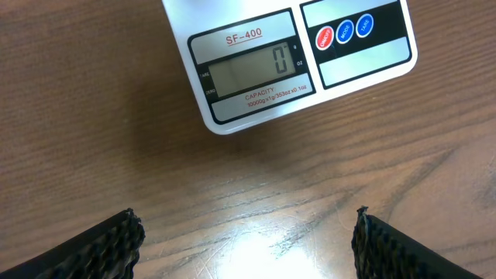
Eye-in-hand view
- the display near (264, 65) in-plane fingertip correction: 0.010 m to the right, 0.045 m up
- the scale near (281, 54) in-plane fingertip correction: 0.021 m to the right, 0.051 m up
- the scale near (281, 54) depth from viewpoint: 0.157 m
